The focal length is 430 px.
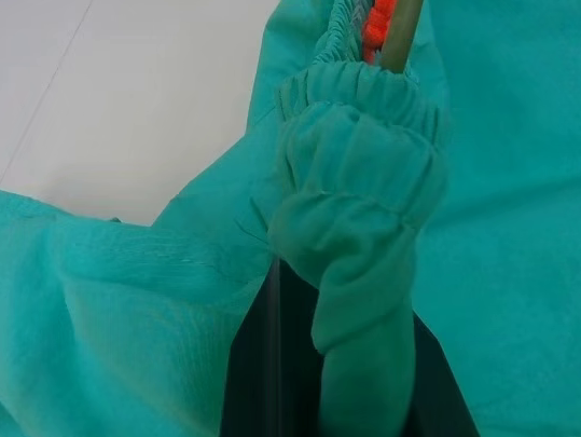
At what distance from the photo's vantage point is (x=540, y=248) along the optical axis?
18.2 cm

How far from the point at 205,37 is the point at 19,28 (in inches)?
6.21

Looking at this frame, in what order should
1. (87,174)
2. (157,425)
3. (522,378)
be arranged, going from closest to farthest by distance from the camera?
(157,425) < (522,378) < (87,174)

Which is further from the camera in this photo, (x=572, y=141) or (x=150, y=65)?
(x=150, y=65)

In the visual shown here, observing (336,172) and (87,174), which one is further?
(87,174)

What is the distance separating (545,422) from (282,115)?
162 millimetres

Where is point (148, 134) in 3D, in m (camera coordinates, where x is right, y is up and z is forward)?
(-0.087, 0.052, 0.259)

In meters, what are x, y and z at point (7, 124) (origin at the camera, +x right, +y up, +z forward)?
(-0.192, 0.064, 0.282)

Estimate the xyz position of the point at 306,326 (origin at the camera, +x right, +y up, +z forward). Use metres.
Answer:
(0.002, -0.015, 0.061)

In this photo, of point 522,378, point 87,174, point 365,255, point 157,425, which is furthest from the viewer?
point 87,174

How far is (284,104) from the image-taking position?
0.078 metres

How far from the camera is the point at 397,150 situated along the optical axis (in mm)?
61

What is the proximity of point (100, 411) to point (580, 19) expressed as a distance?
0.257m

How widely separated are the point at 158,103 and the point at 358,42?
0.204 m

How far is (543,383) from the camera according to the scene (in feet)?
0.551

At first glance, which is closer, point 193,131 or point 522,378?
point 522,378

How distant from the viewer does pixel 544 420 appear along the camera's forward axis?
163 mm

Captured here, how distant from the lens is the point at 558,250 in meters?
0.182

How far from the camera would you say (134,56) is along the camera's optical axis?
288mm

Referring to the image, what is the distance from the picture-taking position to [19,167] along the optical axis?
0.869 feet

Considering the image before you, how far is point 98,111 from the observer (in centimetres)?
27.3

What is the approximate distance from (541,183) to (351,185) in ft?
0.533
